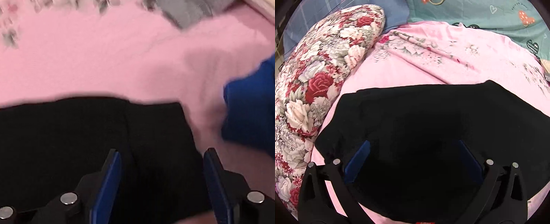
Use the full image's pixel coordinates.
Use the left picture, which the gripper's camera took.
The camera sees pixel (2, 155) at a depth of 191 mm.
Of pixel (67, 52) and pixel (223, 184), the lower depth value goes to pixel (223, 184).
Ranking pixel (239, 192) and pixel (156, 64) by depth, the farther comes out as pixel (156, 64).
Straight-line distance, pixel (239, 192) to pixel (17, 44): 330 mm.
